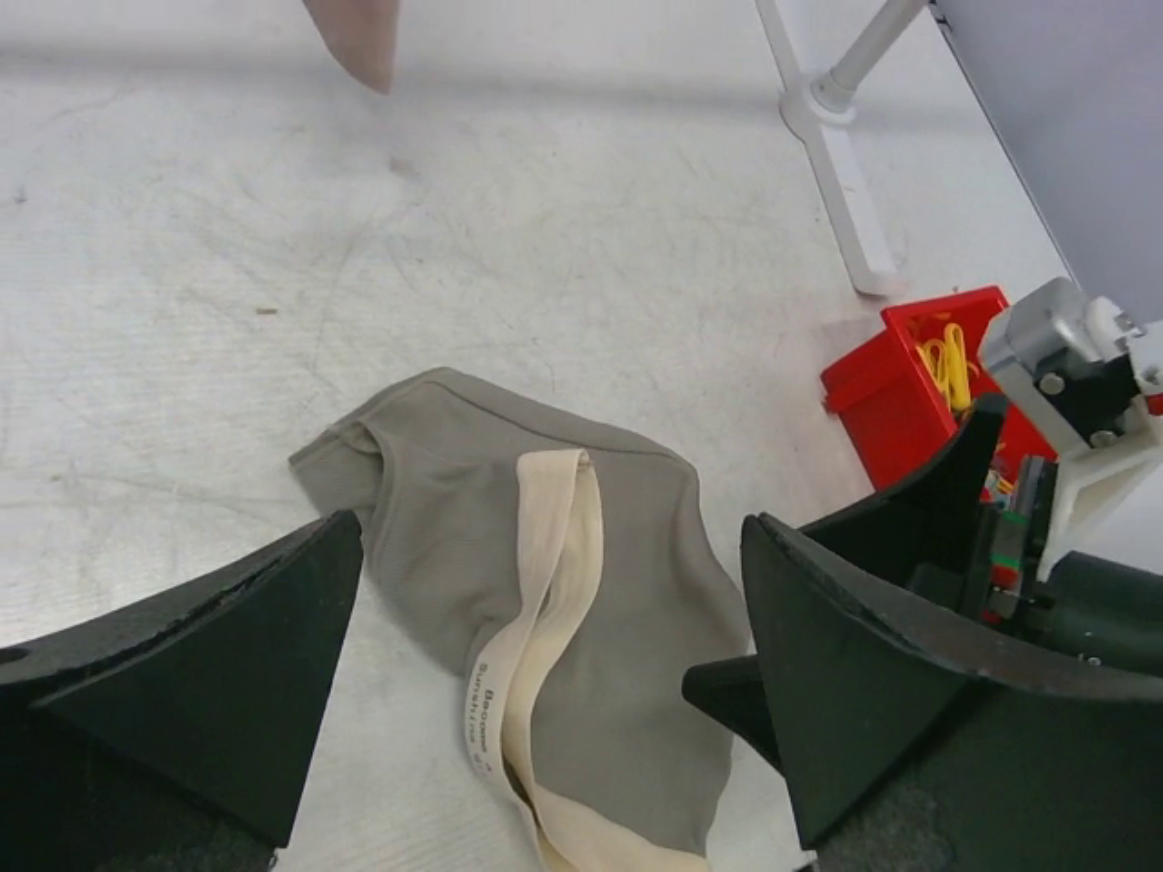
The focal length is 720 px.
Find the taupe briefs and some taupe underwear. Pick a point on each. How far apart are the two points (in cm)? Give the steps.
Taupe briefs: pixel (446, 527), depth ≈ 34.2 cm
Taupe underwear: pixel (627, 545), depth ≈ 38.5 cm
Offset in the image plane ≈ 9.1 cm
Depth offset = 38.5 - 34.2 = 4.3 cm
Total distance = √(offset in the image plane² + depth offset²) = √(9.1² + 4.3²) = 10.1 cm
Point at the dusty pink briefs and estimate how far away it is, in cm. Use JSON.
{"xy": [355, 39], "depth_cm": 29.5}
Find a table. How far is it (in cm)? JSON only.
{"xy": [546, 237], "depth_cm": 45.4}
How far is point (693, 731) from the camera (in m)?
0.363
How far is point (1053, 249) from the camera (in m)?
0.679
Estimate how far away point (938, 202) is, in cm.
63.4
